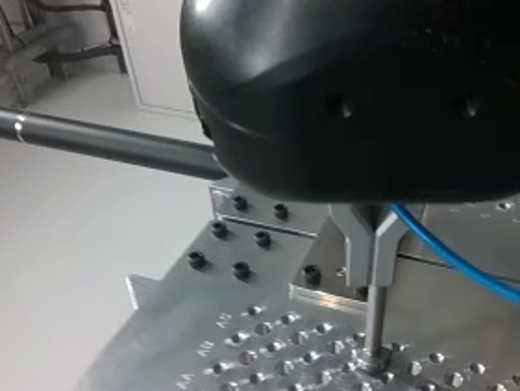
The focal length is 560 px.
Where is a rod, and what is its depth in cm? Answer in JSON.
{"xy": [139, 149], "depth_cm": 49.7}
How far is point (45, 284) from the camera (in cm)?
134.0
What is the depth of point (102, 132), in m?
0.512
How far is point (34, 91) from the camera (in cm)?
204.4
